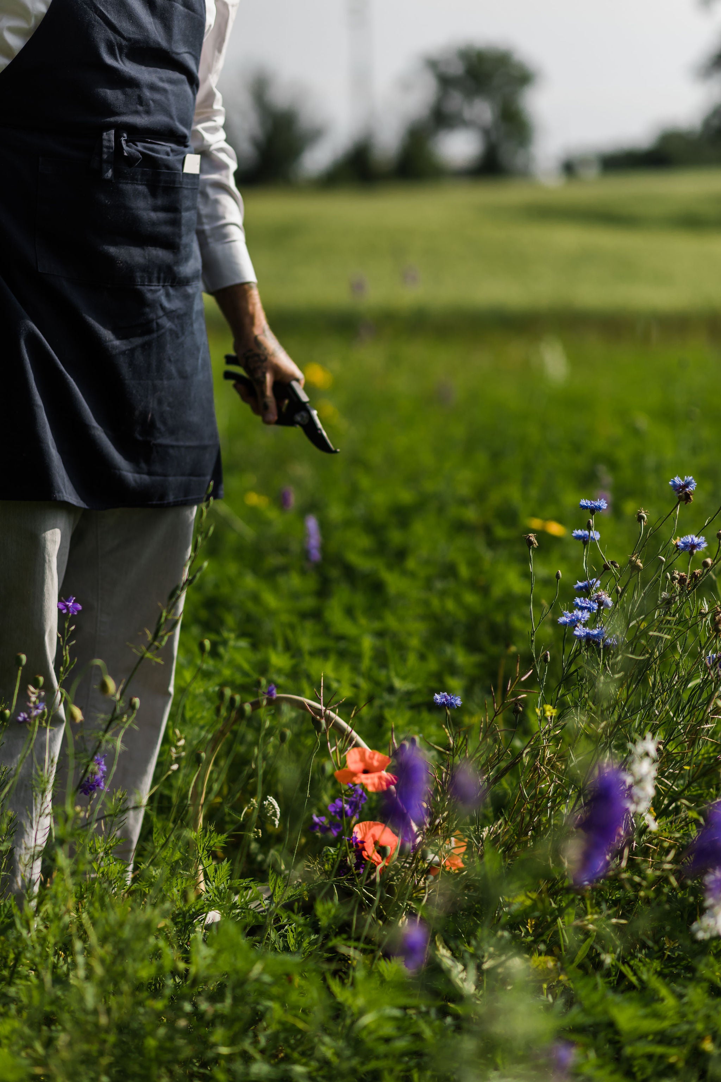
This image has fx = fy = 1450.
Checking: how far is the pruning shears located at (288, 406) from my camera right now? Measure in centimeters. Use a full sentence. The pruning shears located at (288, 406) lies at roughly 188.5 centimeters from the camera.
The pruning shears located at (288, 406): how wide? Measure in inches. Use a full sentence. To grasp the pruning shears located at (288, 406), the gripper must open about 2.2 inches.
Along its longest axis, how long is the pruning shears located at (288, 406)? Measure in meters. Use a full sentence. From one end to the other, the pruning shears located at (288, 406) is roughly 0.190 meters.
